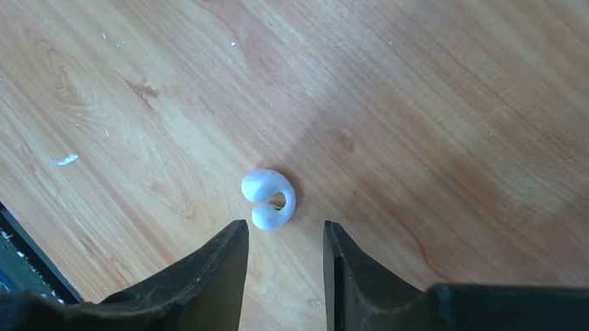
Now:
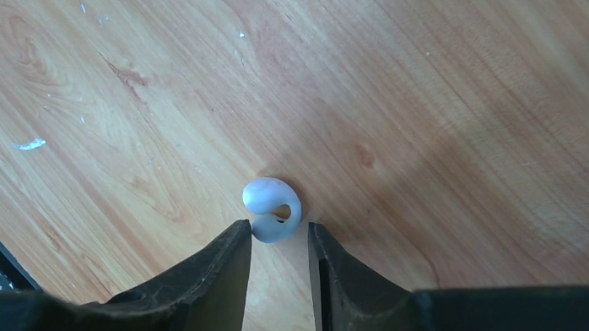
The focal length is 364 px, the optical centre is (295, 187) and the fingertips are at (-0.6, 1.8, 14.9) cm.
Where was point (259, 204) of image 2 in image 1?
[257, 194]
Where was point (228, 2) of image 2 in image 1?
[219, 17]
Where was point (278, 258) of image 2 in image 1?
[279, 246]
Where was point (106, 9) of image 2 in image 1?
[122, 34]
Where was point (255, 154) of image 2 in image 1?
[252, 149]
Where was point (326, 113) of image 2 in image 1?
[310, 106]
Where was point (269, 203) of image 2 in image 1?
[265, 192]
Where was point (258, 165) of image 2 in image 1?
[255, 159]
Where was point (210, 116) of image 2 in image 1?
[212, 118]
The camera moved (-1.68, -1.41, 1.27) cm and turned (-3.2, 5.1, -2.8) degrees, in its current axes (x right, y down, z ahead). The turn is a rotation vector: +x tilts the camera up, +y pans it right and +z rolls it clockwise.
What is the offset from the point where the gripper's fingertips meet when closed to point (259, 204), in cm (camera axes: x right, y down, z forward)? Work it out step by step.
Same point in image 1: (257, 194)
Lens distortion: small
Without the rotation = (257, 194) rotated by (3.2, -5.1, 2.8) degrees = (224, 171)
Parallax in x = 224 - 259 = -35 px
Pixels from centre = 224 - 295 = -71 px
Depth = (focal length · move right - pixels from centre · move ahead) / parallax = (364 · (-1.68) - (-71) · 1.27) / (-35) = (-611.52 - (-90.17)) / (-35) = -521.35 / (-35) = 14.9 cm
Right of the camera = (x - centre x) · depth / focal length = (259 - 295) · 14.9 / 364 = -1.5 cm
Down from the camera = (y - centre y) · depth / focal length = (204 - 187) · 14.9 / 364 = 0.7 cm
From the fingertips = (right, down, depth) - fingertips = (-1.5, 0.7, 14.9) - (-0.6, 1.8, 14.9) = (-0.9, -1.1, 0.0) cm
Between the fingers? maybe
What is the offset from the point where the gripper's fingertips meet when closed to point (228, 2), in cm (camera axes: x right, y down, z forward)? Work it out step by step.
Same point in image 1: (219, 17)
Lens distortion: small
Without the rotation = (219, 17) rotated by (3.2, -5.1, 2.8) degrees = (191, -17)
Parallax in x = 191 - 228 = -37 px
Pixels from centre = 191 - 295 = -104 px
Depth = (focal length · move right - pixels from centre · move ahead) / parallax = (364 · (-1.68) - (-104) · 1.27) / (-37) = (-611.52 - (-132.08)) / (-37) = -479.44 / (-37) = 13.0 cm
Right of the camera = (x - centre x) · depth / focal length = (228 - 295) · 13.0 / 364 = -2.4 cm
Down from the camera = (y - centre y) · depth / focal length = (2 - 187) · 13.0 / 364 = -6.6 cm
From the fingertips = (right, down, depth) - fingertips = (-2.4, -6.6, 13.0) - (-0.6, 1.8, 14.9) = (-1.8, -8.4, -1.9) cm
Between the fingers? no
